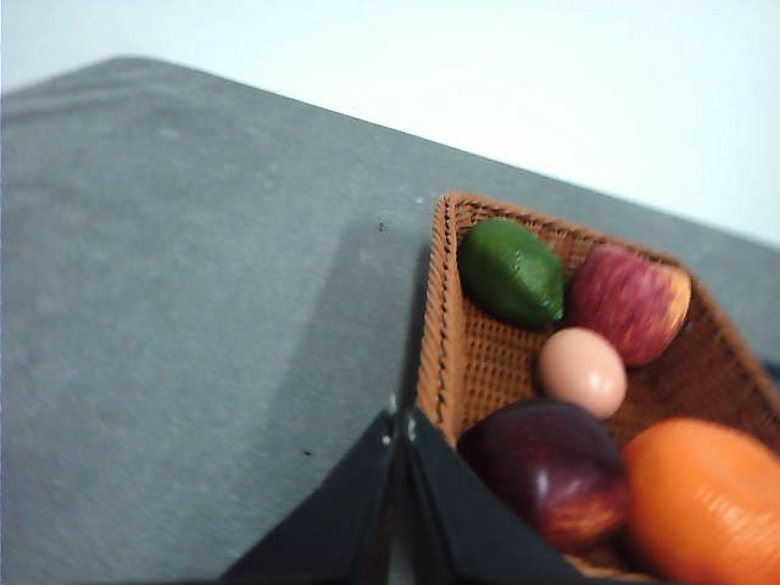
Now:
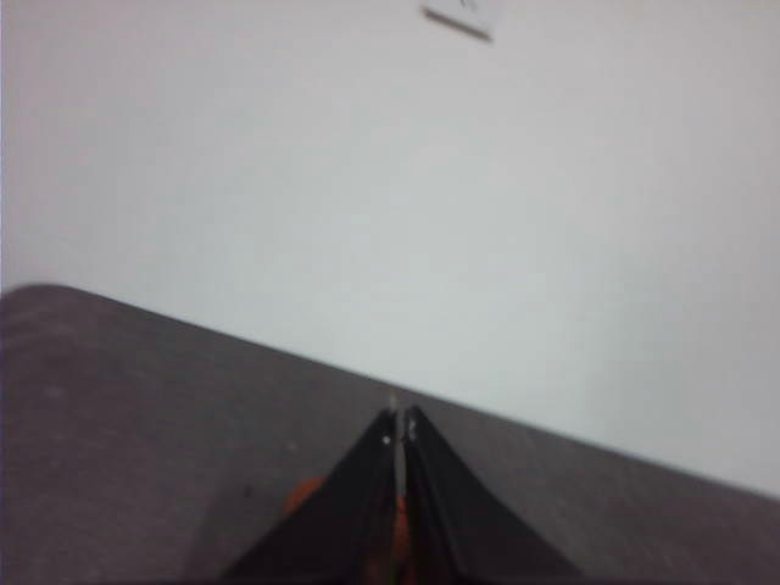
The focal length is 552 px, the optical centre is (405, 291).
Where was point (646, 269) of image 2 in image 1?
out of view
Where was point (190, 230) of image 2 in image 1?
out of view
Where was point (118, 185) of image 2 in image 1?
out of view
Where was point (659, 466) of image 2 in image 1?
out of view
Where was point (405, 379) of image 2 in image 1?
[528, 160]
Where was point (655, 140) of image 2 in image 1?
out of view
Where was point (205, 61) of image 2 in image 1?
out of view
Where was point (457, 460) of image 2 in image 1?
on the gripper
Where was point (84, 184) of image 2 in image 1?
out of view
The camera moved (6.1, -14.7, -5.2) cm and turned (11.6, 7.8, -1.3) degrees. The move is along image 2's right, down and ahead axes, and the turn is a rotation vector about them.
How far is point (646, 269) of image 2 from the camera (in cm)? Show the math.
In image 1: out of view, so can't triangulate
Depth by eye ≈ 76.5 cm
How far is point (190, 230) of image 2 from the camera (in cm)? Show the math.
In image 1: out of view, so can't triangulate
Depth by eye ≈ 72.0 cm
